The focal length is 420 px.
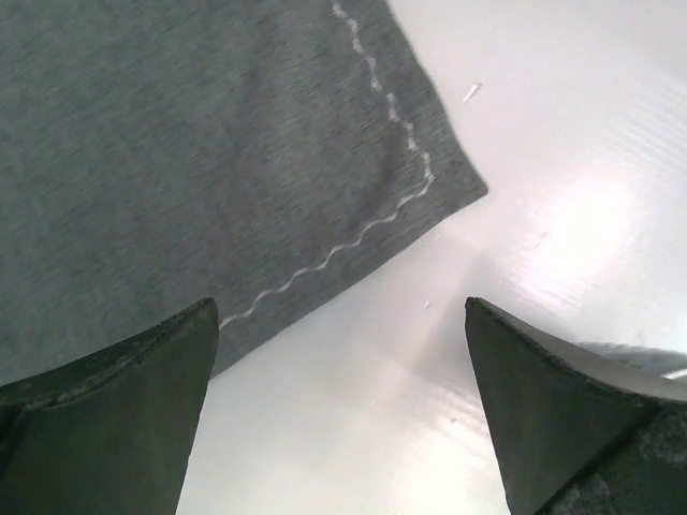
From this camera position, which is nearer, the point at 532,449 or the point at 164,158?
the point at 532,449

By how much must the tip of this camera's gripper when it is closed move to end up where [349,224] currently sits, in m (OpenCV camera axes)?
(0.004, -0.036, 0.069)

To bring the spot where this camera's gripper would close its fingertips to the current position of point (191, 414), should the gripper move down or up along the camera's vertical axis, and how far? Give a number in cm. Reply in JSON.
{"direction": "down", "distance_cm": 2.8}

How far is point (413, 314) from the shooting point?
0.218 meters

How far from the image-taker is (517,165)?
0.712 ft

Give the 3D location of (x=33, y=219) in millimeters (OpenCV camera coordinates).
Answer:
(-168, -21, 222)

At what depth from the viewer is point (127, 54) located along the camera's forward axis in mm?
222

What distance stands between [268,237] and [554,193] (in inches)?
5.94

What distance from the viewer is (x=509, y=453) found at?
0.111 meters

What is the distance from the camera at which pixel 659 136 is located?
0.216 meters

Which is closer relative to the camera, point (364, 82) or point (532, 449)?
point (532, 449)

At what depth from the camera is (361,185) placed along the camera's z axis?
218 mm

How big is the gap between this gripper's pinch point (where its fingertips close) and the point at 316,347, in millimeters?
76

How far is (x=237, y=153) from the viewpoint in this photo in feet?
0.721

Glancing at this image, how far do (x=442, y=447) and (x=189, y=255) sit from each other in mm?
167

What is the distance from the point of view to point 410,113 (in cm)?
21.8

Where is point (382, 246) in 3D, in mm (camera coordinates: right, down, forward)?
(19, -6, 218)

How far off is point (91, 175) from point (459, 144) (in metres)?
0.196

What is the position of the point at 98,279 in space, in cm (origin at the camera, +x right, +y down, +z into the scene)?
(-13.3, 1.1, 22.1)

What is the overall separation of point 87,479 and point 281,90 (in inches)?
7.64

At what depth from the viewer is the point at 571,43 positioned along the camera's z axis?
21.7 cm

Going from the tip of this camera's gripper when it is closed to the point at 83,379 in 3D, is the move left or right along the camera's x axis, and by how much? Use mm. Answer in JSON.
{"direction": "left", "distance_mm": 49}

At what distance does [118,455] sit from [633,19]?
28.9 cm

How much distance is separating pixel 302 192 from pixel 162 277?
3.41 inches
